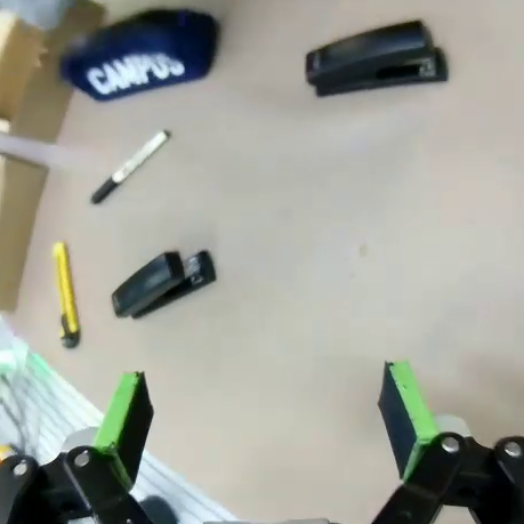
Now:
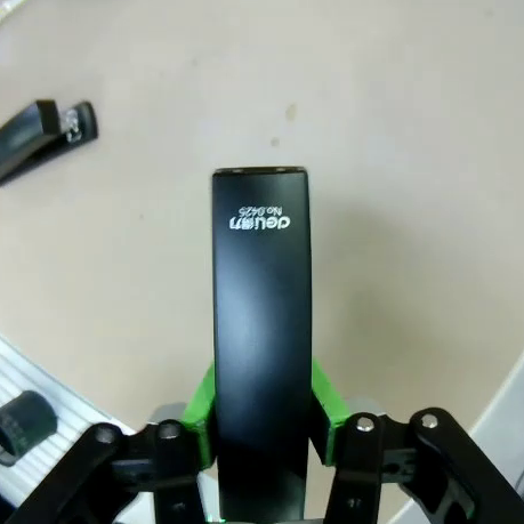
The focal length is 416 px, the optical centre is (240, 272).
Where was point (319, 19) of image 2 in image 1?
[377, 165]
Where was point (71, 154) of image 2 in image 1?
[195, 294]
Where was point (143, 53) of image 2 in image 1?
[245, 208]
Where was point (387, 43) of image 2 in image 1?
[433, 175]
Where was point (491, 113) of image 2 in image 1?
out of view
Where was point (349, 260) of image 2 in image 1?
[423, 364]
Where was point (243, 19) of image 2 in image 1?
[319, 173]
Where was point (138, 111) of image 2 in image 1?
[246, 256]
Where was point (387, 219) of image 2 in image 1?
[451, 325]
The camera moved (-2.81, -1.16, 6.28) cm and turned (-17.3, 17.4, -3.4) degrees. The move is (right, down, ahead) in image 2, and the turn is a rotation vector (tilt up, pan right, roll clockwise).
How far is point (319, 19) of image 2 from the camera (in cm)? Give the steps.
Match in image 1: (377, 165)
Lens distortion: too large to triangulate
Estimated depth ≈ 23.6 cm
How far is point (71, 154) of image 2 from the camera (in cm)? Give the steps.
Match in image 1: (195, 294)
Lens distortion: too large to triangulate
Estimated depth ≈ 30.2 cm
